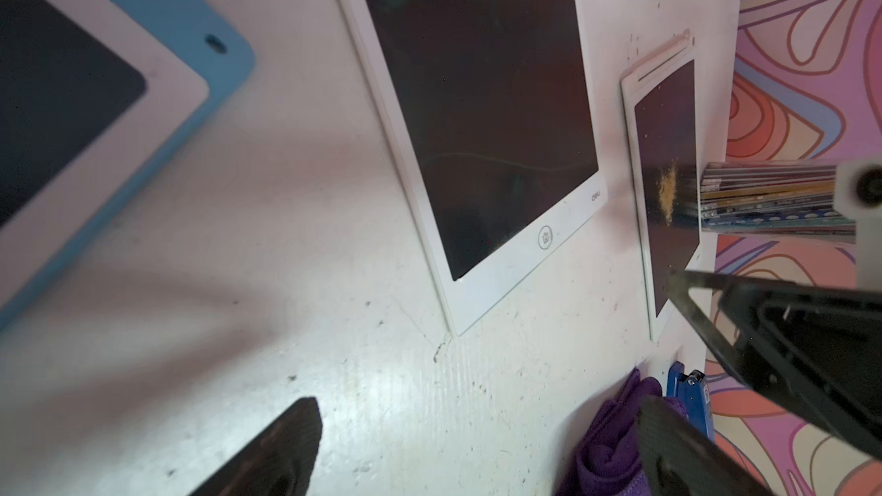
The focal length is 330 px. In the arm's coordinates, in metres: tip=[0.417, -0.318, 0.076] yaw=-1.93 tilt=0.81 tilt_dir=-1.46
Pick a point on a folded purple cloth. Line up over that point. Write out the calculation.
Folded purple cloth: pixel (609, 450)
Going straight down, the gripper lands at: (378, 347)
Error right in the image: about 0.174 m
Error up in the image: about -0.129 m
Image right, in the arm's axes = (cos(yaw), sin(yaw)) = (cos(-1.93), sin(-1.93)) = (-0.352, -0.936)
Image up, in the arm's axes = (-sin(yaw), cos(yaw)) = (0.936, -0.352)
Move = error right * image right + error up * image up = 0.174 * (-0.352, -0.936) + (-0.129) * (0.936, -0.352) = (-0.182, -0.117) m
Goal = tip + move = (0.417, -0.318) + (-0.182, -0.117) = (0.235, -0.435) m
Distance to move = sqrt((-0.182)^2 + (-0.117)^2) = 0.216 m
Lined up already (within 0.02 m)? 0.216 >= 0.02, so no
